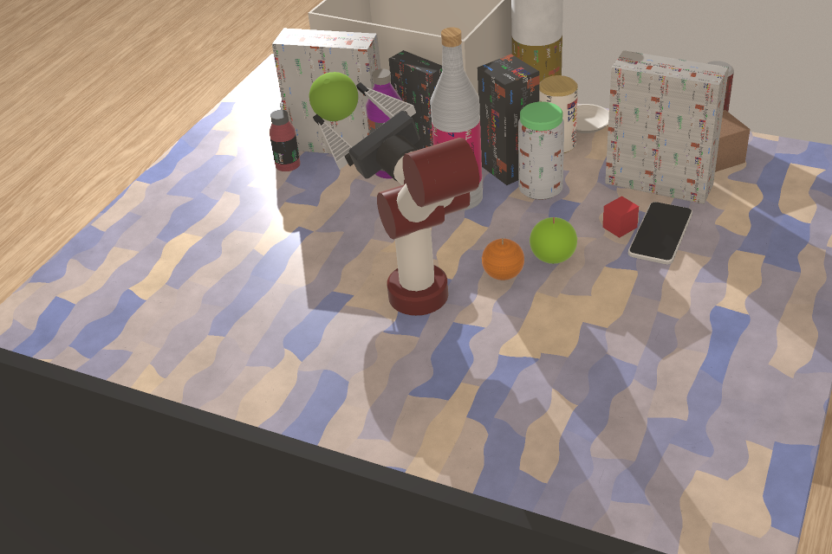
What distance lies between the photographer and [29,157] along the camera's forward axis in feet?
11.312

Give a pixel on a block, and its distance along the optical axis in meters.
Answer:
[620, 216], 1.635 meters

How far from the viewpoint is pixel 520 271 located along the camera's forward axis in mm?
1587

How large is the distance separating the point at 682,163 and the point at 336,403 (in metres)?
0.680

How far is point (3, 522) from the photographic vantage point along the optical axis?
1.542 m

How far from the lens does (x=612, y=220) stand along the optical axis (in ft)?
5.434

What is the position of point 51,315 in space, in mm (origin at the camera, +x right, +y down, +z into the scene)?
(-550, 58, 1613)

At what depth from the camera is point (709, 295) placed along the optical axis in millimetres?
1545

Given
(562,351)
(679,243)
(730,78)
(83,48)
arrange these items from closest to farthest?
1. (562,351)
2. (679,243)
3. (730,78)
4. (83,48)

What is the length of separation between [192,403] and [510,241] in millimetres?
513

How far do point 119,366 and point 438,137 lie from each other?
0.593 meters

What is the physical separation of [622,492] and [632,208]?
52.2 centimetres

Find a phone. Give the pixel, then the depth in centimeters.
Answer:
(660,233), 165.0 centimeters

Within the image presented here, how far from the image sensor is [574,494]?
1.288 m

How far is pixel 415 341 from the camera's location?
1.514 meters

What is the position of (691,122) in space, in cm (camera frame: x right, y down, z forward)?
(42.0, -23.6, 163.2)

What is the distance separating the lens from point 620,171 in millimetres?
1745

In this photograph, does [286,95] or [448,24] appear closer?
[286,95]

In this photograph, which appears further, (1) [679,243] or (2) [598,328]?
(1) [679,243]
